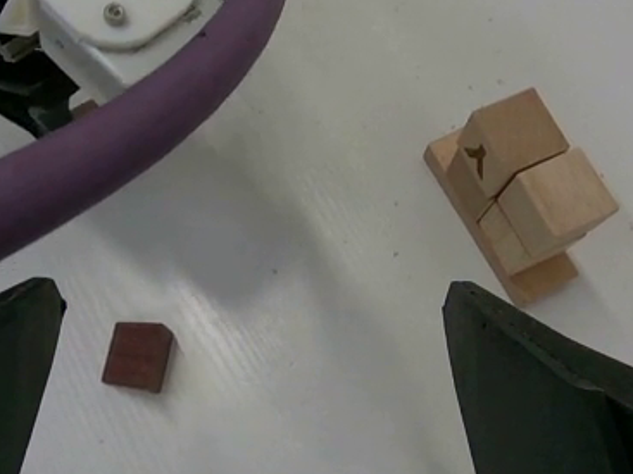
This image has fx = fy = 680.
Question: The surface at 126,411 is how far from the camera, in centimeters? Digits only.
Answer: 31.4

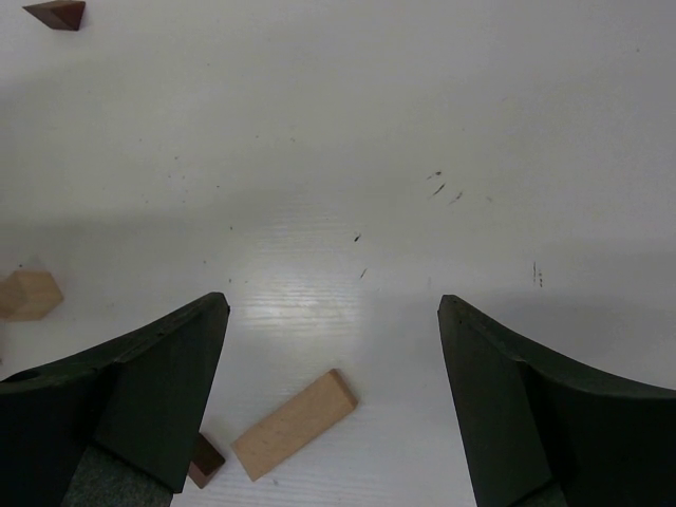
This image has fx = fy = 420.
Question: The surface at 146,425 is how far from the camera, in centimeters? Digits only.
Answer: 9.3

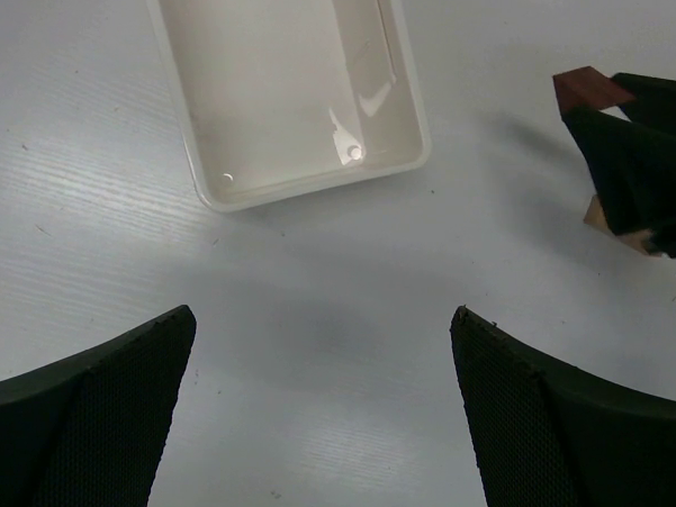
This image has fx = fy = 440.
Question: The surface at 264,200 is how far from the camera, in centimeters? Digits only.
Answer: 25.2

